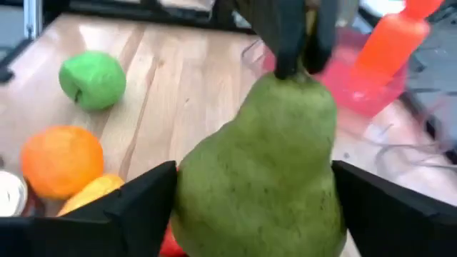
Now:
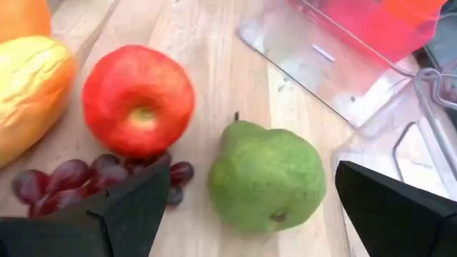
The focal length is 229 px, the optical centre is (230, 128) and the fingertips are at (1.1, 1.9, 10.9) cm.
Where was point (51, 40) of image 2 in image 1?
[109, 179]
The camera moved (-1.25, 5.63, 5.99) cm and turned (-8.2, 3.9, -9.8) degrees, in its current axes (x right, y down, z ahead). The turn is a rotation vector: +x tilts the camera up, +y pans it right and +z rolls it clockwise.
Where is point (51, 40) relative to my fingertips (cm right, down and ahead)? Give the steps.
Match in image 1: (109, 179)
Lens distortion: small
Corrected for the turn = (109, 179) rotated by (8.2, -3.9, 9.8) degrees = (86, 124)
Shift in y = 124 − 40 = 84 px
Pixels from centre = 124 − 128 = -4 px
Depth = (focal length × move down − pixels from centre × move ahead) ÷ shift = (229 × 5.63 − (-4) × 5.99) ÷ 84 = (1289.27 − (-23.96)) ÷ 84 = 1313.23 ÷ 84 = 15.6 cm
Right of the camera ≈ -12.4 cm
Down from the camera ≈ -6.1 cm
From the fingertips = (right, down, depth) − fingertips = (-12.4, -6.1, 15.6) − (1.1, 1.9, 10.9) = (-13.5, -8.0, 4.7) cm
Would the fingertips close on that exact spot? no
